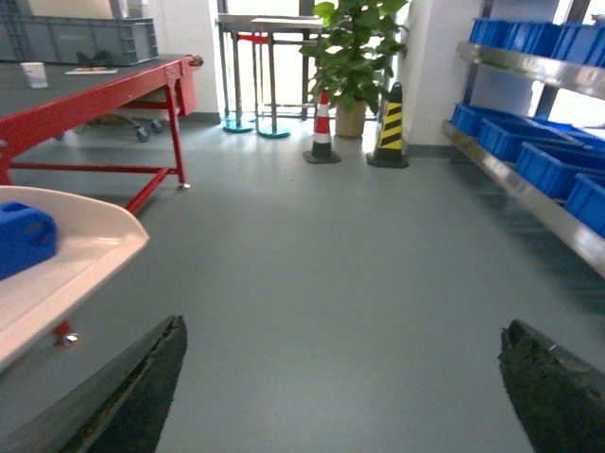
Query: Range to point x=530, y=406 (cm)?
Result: 8.5 centimetres
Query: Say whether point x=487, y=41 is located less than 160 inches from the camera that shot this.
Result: yes
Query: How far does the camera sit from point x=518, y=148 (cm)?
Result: 218.2 centimetres
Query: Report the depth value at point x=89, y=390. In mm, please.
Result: 71 millimetres
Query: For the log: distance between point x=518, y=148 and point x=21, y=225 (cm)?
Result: 242.3 centimetres
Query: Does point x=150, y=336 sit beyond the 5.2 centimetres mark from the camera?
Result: yes
